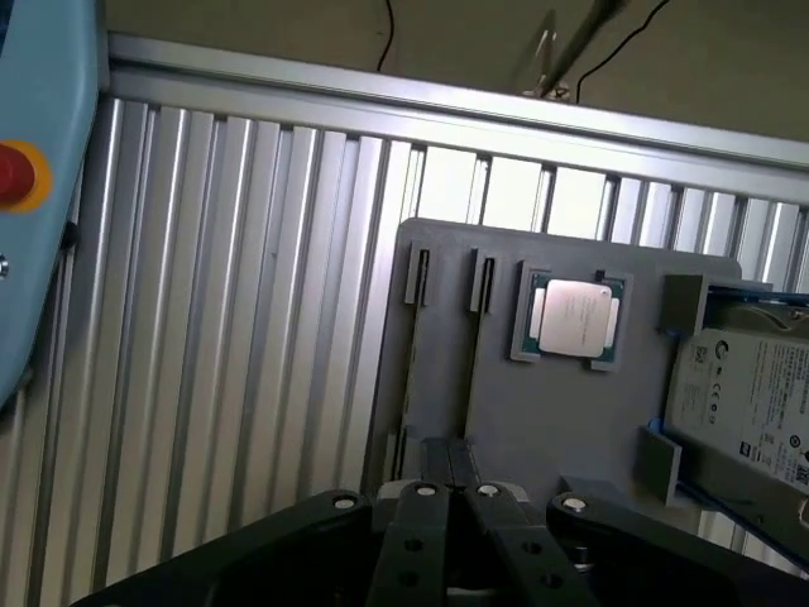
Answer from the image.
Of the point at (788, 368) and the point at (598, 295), the point at (788, 368) is higher.
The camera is 305 millimetres above the table.
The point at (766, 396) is 89 millimetres above the table.
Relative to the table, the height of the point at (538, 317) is 21 millimetres.
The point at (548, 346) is 22 millimetres above the table.
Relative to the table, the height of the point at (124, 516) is 0 millimetres.
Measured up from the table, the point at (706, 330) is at 40 millimetres.
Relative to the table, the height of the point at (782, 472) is 103 millimetres.
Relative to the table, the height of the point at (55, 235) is 40 millimetres.
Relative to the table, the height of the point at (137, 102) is 0 millimetres.
